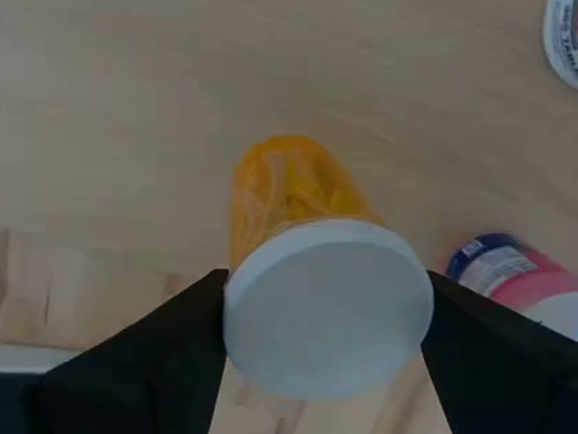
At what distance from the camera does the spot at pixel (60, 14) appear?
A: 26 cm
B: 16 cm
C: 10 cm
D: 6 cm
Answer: B
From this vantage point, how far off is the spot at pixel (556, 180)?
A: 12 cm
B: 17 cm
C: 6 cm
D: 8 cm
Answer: B
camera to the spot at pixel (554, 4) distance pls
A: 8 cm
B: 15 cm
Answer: B
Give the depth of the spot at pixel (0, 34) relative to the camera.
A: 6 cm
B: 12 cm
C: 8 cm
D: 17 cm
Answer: D
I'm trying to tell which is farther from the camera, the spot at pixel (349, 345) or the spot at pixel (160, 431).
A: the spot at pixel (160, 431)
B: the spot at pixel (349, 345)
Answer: B
